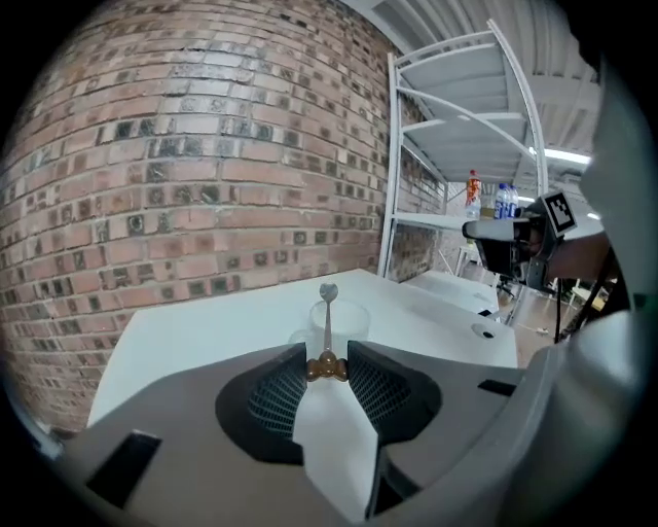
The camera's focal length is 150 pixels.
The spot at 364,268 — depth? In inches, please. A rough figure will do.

29 inches.

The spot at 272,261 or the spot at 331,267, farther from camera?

The spot at 331,267.

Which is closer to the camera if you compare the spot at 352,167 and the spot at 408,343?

The spot at 408,343.

